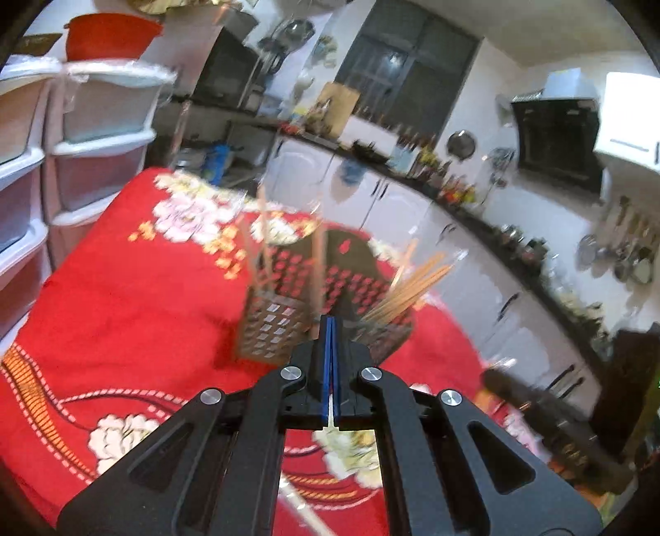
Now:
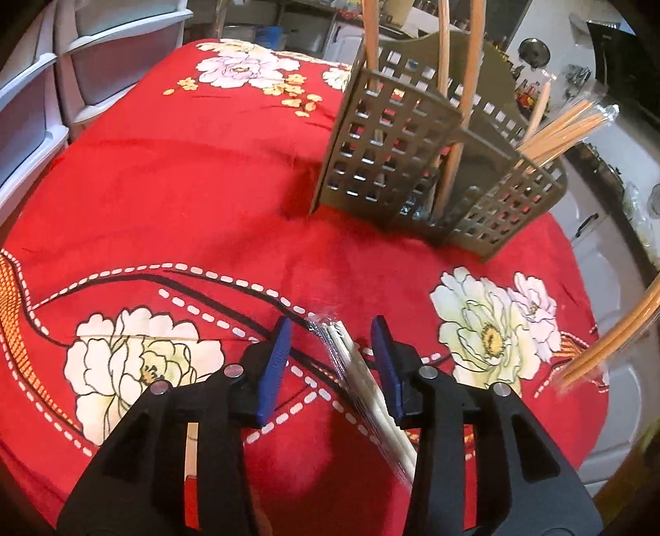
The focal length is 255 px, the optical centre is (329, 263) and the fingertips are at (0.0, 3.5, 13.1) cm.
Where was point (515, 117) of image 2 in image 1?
[381, 278]
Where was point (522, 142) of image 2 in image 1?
[385, 297]
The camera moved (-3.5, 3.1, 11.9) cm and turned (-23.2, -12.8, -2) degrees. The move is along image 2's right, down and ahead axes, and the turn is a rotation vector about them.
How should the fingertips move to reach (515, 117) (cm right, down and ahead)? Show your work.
In image 1: (381, 278)
Lens distortion: too large to triangulate
Depth: about 15.1 cm
Right of the camera: about 16.5 cm
Down from the camera: about -12.9 cm
Offset = (right, down, depth) - fingertips = (16.5, -12.9, 15.1) - (0.0, 3.5, 13.1) = (16.5, -16.4, 2.0) cm
Between the fingers? no
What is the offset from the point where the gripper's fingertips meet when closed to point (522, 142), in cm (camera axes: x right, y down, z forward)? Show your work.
In image 1: (385, 297)
Lens distortion: too large to triangulate
Depth: about 15.8 cm
Right of the camera: about 17.1 cm
Down from the camera: about -10.7 cm
Offset = (right, down, depth) - fingertips = (17.1, -10.7, 15.8) - (0.0, 3.5, 13.1) = (17.1, -14.2, 2.7) cm
Between the fingers? no
